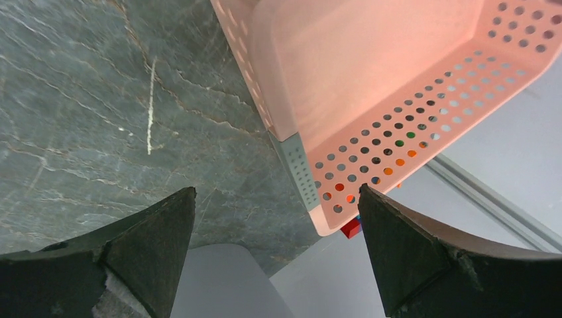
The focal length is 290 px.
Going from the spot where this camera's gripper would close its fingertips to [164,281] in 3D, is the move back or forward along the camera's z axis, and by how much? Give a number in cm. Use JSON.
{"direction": "back", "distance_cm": 4.1}

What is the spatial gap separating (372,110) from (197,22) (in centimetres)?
20.6

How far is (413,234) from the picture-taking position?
0.292 feet

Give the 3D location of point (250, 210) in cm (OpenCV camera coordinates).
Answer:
(-3.2, 5.5, 31.5)

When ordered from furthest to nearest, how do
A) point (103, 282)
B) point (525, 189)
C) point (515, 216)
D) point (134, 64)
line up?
point (515, 216) → point (525, 189) → point (134, 64) → point (103, 282)

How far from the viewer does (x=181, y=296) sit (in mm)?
261

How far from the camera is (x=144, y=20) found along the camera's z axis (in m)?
0.15

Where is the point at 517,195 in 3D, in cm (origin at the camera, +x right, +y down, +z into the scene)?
(36.4, 5.4, 43.3)

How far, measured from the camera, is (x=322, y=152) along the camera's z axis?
11.35 inches

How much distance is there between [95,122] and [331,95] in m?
0.18

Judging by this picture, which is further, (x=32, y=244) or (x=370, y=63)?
(x=370, y=63)

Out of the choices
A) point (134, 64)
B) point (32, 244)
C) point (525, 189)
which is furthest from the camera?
point (525, 189)

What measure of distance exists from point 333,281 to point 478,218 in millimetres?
268

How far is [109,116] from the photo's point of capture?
6.64 inches

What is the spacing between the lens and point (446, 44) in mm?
310

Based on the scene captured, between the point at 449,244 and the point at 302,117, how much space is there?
0.632ft

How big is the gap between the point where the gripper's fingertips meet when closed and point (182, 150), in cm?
9.9

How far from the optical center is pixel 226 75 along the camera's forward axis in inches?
7.63

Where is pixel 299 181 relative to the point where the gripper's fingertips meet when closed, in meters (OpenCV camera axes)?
(0.013, -0.004, 0.016)

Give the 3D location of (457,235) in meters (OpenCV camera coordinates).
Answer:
(0.052, 0.022, 0.083)

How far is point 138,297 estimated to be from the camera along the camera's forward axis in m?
0.09

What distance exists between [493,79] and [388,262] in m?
0.28

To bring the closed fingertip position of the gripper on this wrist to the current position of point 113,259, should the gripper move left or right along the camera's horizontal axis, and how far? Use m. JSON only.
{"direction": "left", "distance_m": 0.043}

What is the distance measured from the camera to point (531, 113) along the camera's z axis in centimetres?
34.2

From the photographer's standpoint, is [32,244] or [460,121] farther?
[460,121]

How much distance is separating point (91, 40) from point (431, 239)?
0.558 feet

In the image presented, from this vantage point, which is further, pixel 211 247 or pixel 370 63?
pixel 211 247
